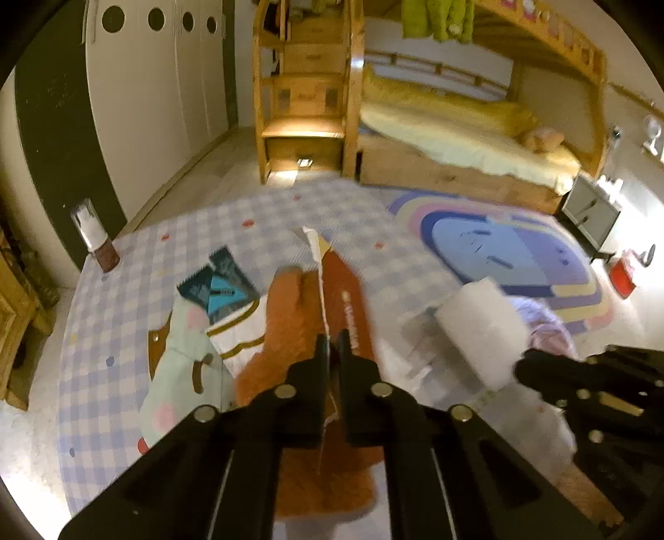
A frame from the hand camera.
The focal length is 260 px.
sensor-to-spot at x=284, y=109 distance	49 inches
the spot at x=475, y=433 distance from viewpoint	2 inches
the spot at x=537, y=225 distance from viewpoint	46 inches
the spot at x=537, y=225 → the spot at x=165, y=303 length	69 inches
